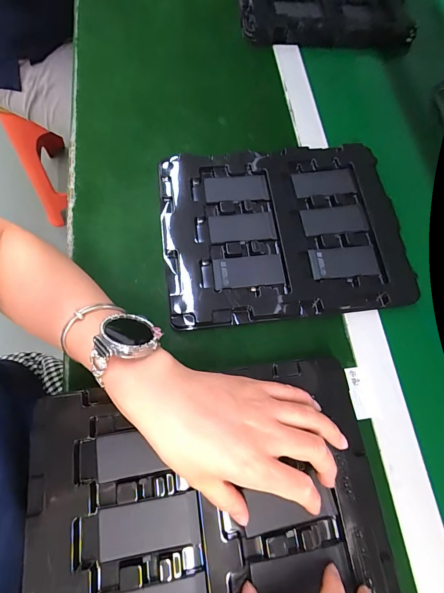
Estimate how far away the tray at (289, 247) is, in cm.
37.4
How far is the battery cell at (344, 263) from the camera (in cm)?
36.8
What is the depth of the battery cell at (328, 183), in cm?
40.2
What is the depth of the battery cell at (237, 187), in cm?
39.6
